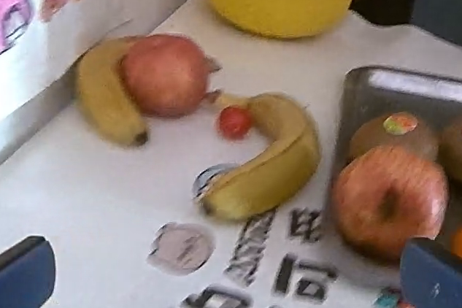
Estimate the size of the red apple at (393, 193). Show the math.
Physical size ~ 6.4 cm
Endpoints: (364, 252), (414, 153)
Apparent size = sqrt((414 - 364)**2 + (252 - 153)**2) = 111 px
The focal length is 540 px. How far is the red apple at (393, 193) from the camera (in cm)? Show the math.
Depth = focal length * physical size / apparent size = 540 * 6.4 / 111 = 31.1 cm
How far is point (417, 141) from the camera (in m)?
0.344
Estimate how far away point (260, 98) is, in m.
0.407
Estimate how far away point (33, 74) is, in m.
0.371
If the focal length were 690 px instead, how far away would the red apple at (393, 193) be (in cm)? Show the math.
Depth = focal length * physical size / apparent size = 690 * 6.4 / 111 = 39.8 cm
